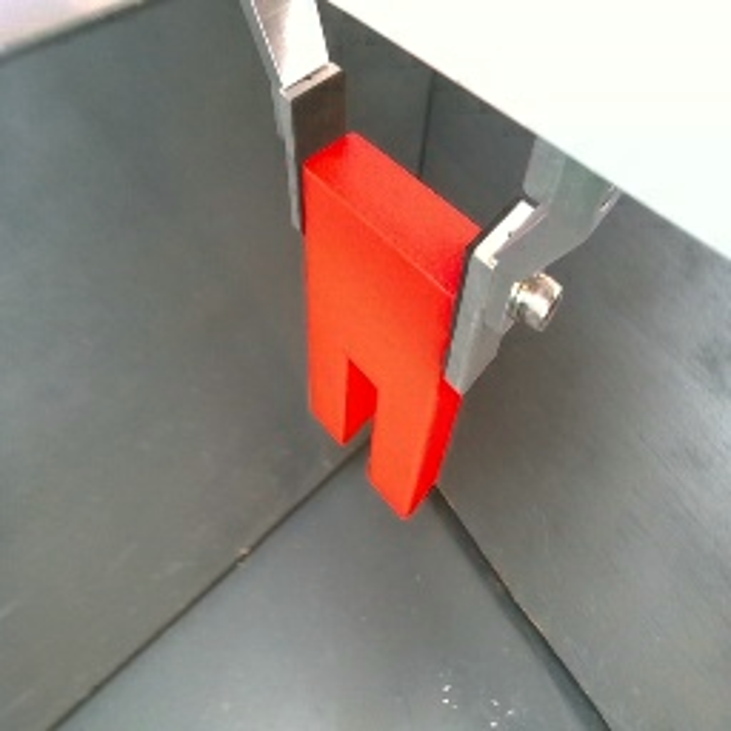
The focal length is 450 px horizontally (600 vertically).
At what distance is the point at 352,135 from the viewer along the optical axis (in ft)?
0.53

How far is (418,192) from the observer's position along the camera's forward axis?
148 millimetres

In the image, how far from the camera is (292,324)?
25.4cm

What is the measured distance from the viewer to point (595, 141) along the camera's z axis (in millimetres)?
67

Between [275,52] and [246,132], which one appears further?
[246,132]

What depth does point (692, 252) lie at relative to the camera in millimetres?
204

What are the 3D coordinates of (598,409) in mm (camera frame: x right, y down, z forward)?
(120, 15, 222)

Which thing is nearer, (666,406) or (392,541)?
(666,406)

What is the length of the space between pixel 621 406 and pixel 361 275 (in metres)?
0.15

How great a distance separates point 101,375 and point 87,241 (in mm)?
47

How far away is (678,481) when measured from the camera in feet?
0.66

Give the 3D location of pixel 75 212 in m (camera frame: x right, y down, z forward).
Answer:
(-0.129, -0.054, 0.203)

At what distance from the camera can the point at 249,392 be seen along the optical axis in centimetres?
24.6

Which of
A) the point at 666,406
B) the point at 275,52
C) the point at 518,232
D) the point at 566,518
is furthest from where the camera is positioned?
the point at 566,518

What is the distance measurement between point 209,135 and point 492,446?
19.5 centimetres

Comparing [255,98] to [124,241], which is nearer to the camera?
[124,241]

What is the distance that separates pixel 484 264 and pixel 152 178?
0.584ft

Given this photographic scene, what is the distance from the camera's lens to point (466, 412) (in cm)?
25.9

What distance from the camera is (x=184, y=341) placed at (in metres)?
0.23

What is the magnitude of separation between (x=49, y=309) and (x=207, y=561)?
0.12m

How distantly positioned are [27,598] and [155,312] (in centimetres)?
11.5

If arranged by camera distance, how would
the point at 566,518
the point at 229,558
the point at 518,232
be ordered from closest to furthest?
the point at 518,232 < the point at 566,518 < the point at 229,558

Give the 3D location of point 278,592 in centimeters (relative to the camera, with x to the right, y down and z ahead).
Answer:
(-4.4, 9.4, 25.1)
